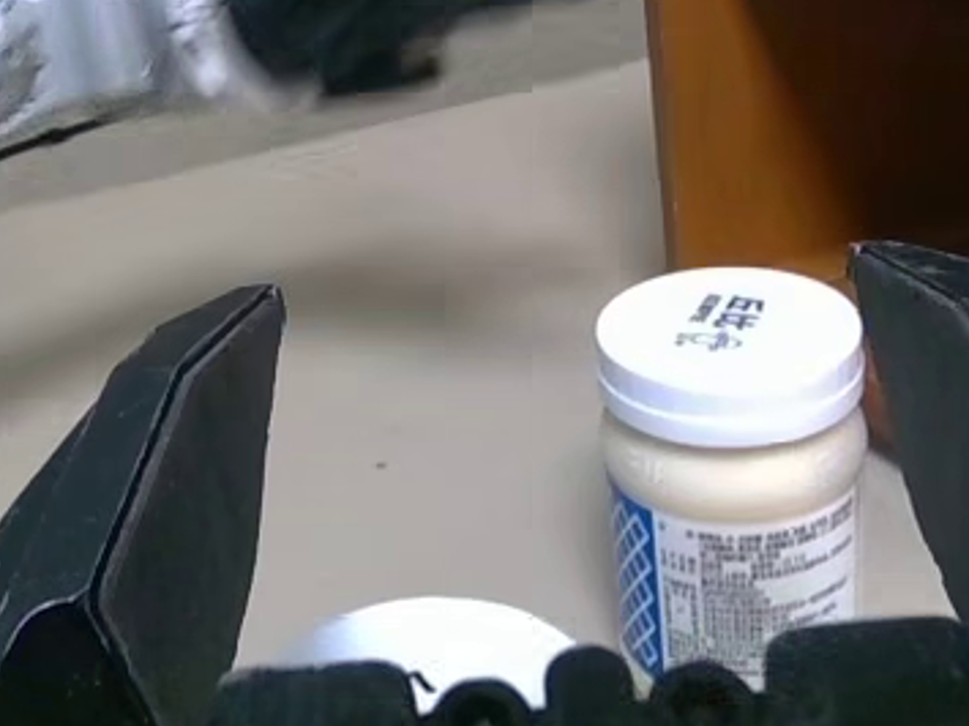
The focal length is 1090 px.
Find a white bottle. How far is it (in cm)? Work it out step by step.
Pixel: (732, 367)
Opposite edges: (612, 482), (857, 469)
Size in the image = √((857 − 612)² + (482 − 469)²) = 245 px
Physical size ≈ 4.8 cm
Depth = focal length × physical size / size in the image = 1090 × 4.8 / 245 = 21.4 cm
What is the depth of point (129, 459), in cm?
7.7
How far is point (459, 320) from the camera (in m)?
0.432
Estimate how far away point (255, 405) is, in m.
0.101
